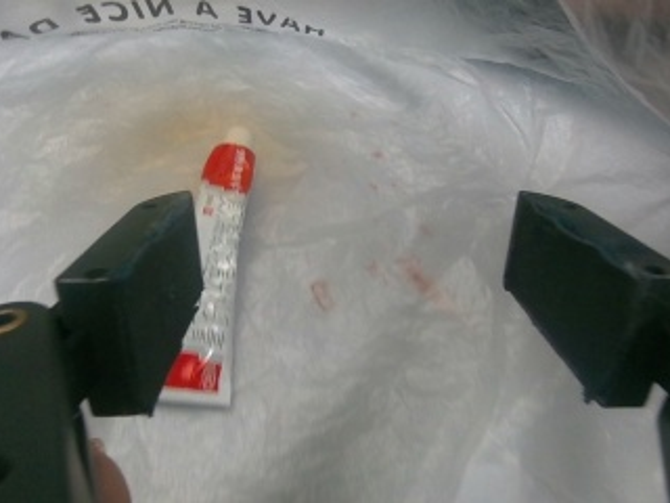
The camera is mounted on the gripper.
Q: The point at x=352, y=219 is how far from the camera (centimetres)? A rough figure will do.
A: roughly 21cm
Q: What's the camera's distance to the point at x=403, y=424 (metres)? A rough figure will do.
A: roughly 0.15m
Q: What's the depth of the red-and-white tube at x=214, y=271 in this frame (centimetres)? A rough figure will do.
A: roughly 17cm
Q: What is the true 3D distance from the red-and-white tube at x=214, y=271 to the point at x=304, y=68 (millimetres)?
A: roughly 177mm
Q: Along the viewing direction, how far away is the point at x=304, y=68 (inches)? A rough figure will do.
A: roughly 12in
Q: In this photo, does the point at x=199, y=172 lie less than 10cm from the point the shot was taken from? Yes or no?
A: no
